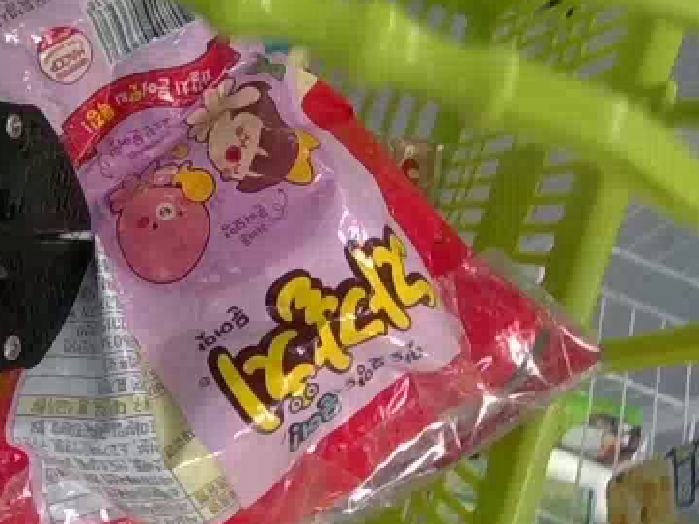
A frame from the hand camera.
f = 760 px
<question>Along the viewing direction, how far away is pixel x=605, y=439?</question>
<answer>Around 75.0 cm</answer>
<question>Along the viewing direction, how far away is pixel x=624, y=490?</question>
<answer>Around 50.4 cm</answer>
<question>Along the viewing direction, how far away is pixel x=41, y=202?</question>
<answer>Around 14.7 cm</answer>
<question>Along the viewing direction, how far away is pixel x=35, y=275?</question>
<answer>Around 14.9 cm</answer>
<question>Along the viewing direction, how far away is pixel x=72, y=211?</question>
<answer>Around 15.9 cm</answer>
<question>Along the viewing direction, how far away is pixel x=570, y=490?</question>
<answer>Around 72.8 cm</answer>
